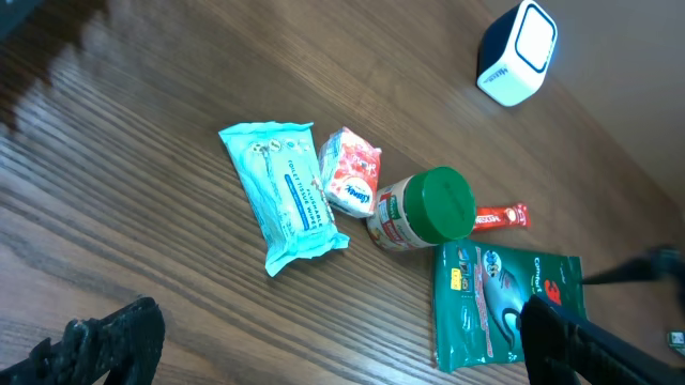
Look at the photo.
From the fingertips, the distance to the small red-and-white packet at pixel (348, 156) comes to 23 centimeters.
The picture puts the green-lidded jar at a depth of 28 centimeters.
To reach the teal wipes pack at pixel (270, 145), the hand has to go left.
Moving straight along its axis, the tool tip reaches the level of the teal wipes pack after 20 centimeters.
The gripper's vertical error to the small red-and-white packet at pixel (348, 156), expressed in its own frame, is 4 centimeters down.
